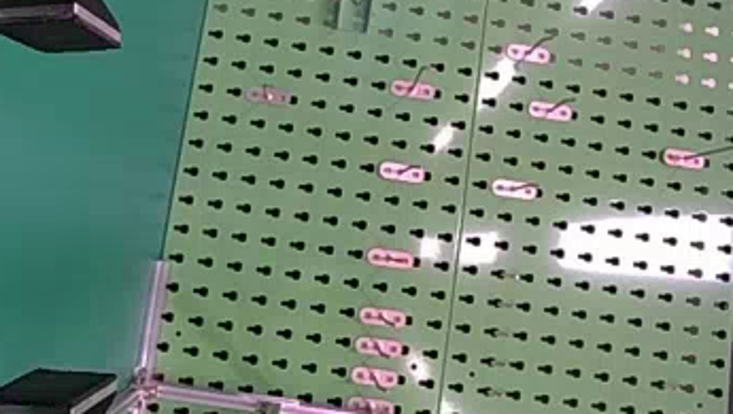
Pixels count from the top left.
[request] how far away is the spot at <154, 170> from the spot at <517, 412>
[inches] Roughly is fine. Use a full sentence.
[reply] As the crow flies, the spot at <517, 412> to the spot at <154, 170> is 28 inches.
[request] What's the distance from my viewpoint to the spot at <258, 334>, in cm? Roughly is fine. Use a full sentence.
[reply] The distance between the lens and the spot at <258, 334> is 76 centimeters.
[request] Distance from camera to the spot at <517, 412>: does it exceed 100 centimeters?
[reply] no
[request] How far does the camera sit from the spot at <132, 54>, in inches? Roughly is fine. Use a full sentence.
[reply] In camera coordinates, the spot at <132, 54> has a depth of 22 inches.
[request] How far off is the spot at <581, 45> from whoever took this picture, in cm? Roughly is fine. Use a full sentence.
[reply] The camera sees the spot at <581, 45> at a depth of 86 centimeters.
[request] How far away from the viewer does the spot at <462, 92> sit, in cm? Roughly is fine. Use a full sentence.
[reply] The distance between the lens and the spot at <462, 92> is 83 centimeters.
